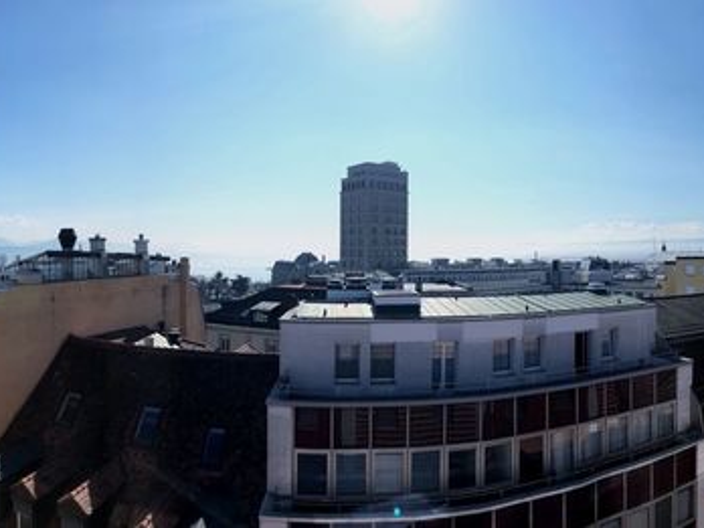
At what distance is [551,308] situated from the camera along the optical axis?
24672mm

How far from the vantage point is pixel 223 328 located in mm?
60254

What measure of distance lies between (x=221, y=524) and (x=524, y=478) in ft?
29.8

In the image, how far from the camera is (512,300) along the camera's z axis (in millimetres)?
25950

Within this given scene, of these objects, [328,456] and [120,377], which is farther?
[120,377]

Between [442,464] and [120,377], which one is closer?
[442,464]

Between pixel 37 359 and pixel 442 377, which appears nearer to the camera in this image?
pixel 442 377

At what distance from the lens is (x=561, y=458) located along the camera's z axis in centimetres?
2336

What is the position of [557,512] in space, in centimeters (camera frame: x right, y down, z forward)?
(618, 752, 2281)

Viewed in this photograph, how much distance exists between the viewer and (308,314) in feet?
75.0

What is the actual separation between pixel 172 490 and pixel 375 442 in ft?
22.5

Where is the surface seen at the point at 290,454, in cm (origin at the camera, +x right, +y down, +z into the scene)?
(-174, 530, 2076)

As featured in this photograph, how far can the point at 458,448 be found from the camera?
21465mm

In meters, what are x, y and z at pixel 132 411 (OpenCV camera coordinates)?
(-7.70, 5.17, 25.88)

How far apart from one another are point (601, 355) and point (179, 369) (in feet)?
47.9

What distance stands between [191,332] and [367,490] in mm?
20841

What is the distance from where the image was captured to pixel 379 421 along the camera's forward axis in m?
20.8

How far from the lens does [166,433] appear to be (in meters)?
24.7

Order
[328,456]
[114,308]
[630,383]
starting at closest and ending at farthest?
[328,456] → [630,383] → [114,308]

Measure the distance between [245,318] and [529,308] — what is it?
38908mm

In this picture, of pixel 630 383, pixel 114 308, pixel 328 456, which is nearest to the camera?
pixel 328 456

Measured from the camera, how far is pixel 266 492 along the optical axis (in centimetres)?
2184

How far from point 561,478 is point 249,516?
9447 mm
